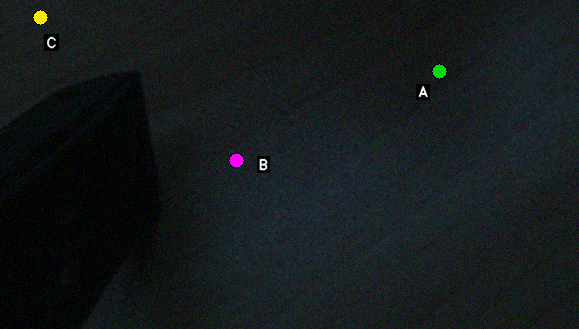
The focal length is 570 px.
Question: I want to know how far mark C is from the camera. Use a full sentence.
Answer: Measured from the camera, mark C is 11.9 cm away.

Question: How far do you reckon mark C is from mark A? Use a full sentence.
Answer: Measured in 3D, the distance from mark C to mark A is 7.9 cm.

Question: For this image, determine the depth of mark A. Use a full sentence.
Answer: The camera is separated from mark A by 10.2 cm.

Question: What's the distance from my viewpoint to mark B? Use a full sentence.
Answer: The distance between the lens and mark B is 10.4 cm.

